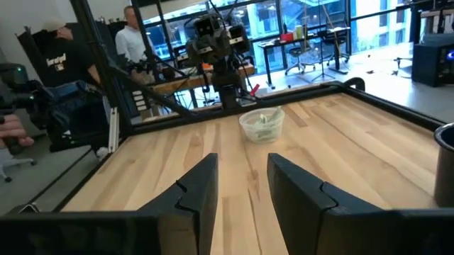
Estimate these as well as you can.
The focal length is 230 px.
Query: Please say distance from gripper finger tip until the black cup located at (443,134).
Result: 0.296 meters.
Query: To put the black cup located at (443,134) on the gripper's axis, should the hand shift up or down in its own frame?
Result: Down.
